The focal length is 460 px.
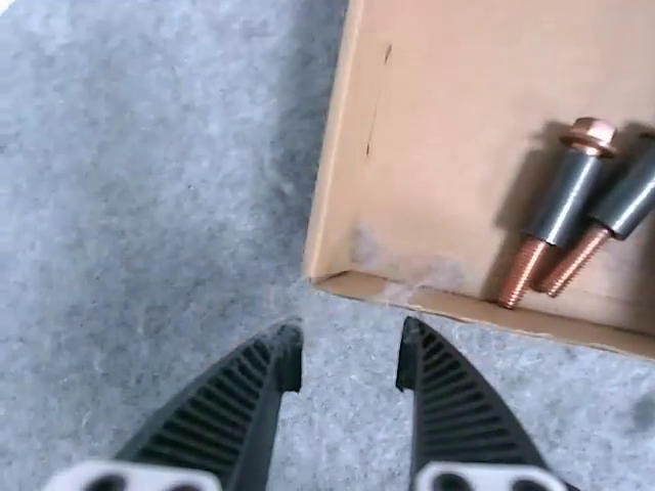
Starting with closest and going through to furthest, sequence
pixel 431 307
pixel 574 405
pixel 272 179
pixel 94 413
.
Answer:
pixel 431 307
pixel 574 405
pixel 272 179
pixel 94 413

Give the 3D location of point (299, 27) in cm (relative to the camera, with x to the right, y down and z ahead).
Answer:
(-1.8, -9.6, 20.4)

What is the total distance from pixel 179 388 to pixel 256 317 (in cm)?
5.2

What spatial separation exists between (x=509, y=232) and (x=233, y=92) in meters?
0.135

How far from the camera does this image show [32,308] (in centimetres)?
24.0

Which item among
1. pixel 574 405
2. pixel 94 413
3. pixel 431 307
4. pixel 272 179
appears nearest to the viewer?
pixel 431 307

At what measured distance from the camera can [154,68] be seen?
21.9 cm

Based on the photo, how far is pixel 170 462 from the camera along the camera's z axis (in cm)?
7.8

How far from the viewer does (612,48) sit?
0.574 feet

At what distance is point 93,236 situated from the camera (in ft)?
0.755

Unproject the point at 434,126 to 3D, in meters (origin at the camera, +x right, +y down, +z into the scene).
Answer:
(0.039, -0.049, 0.190)

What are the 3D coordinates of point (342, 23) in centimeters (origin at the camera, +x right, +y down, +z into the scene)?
(0.1, -9.6, 20.0)

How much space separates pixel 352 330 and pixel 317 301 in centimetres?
2.0

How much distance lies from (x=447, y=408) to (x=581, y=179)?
111 millimetres

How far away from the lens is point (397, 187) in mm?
194

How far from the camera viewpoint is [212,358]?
0.707 ft

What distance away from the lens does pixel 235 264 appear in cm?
21.3

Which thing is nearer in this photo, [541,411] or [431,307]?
[431,307]

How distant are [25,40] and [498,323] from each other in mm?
264

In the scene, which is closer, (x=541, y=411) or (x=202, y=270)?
(x=541, y=411)

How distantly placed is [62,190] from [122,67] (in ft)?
0.225

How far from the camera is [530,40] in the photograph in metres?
0.181

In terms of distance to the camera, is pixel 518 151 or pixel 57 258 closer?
pixel 518 151
